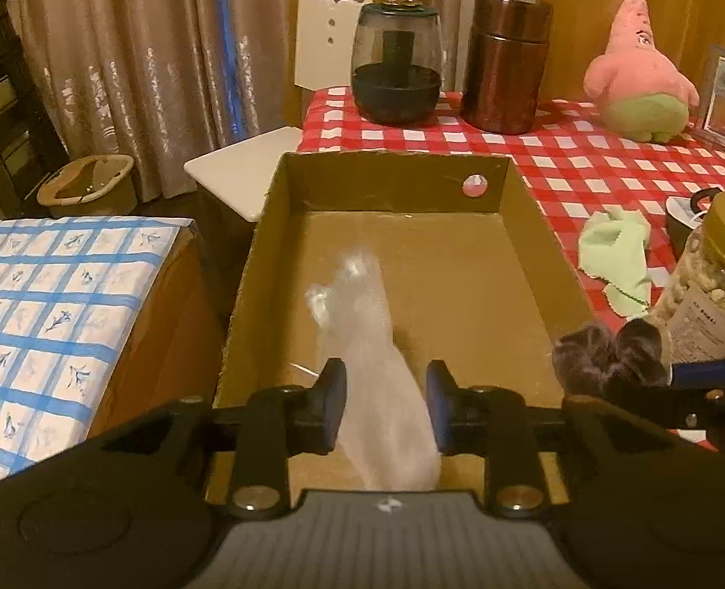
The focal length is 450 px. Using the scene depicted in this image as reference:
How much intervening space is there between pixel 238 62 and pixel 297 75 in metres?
0.349

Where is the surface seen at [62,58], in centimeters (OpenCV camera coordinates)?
(-128.5, -95.2, 137.9)

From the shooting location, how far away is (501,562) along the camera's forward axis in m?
0.047

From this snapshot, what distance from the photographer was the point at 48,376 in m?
0.618

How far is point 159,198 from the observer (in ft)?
6.095

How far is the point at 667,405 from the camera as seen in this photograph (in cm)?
14.3

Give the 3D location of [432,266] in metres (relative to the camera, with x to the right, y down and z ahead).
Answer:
(0.060, -0.024, 0.382)

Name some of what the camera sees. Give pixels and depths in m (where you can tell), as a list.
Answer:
- clear plastic bag (373, 355)
- cardboard box (545, 265): 0.327 m

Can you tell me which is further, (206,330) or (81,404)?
(206,330)

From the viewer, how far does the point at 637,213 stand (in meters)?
0.409

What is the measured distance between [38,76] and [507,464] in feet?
7.347

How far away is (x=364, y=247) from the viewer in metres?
0.398

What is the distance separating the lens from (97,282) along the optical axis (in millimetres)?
779

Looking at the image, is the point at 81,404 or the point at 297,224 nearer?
the point at 297,224

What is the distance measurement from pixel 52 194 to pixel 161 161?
50.9 centimetres

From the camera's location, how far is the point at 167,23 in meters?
1.314

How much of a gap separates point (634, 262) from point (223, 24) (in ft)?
5.087

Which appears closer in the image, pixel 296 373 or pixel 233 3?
pixel 296 373
